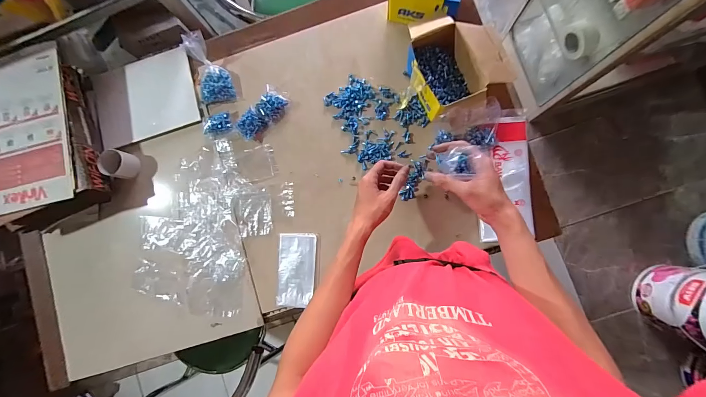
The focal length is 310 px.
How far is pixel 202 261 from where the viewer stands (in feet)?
2.30

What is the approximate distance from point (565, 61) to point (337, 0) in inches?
31.92

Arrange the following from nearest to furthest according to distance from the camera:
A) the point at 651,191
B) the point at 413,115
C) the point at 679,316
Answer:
the point at 413,115 < the point at 679,316 < the point at 651,191

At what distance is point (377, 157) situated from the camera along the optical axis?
0.68 m

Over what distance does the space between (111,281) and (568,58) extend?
1503 mm

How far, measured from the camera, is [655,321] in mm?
1236

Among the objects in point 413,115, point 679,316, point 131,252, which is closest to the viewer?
point 413,115

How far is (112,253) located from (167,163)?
0.28 m

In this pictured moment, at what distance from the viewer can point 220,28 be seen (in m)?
1.10

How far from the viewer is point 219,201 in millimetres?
705

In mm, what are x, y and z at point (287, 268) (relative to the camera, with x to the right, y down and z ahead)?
(-145, 153, 683)

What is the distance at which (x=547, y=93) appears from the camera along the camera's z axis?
3.850 ft

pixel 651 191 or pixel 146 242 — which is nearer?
pixel 146 242

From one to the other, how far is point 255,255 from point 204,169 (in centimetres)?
23.1

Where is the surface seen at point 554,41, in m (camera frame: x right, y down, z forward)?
(0.708, -0.551, 1.089)

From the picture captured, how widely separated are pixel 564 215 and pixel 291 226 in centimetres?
126.2

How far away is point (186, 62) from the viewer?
2.426 feet

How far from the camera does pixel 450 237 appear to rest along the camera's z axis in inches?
26.21

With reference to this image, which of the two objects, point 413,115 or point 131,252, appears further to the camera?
point 131,252

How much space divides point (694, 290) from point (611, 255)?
317 mm

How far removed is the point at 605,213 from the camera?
1394 mm

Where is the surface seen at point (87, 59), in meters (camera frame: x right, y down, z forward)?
(-0.759, -0.399, 0.886)

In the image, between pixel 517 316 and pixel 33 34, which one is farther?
pixel 33 34
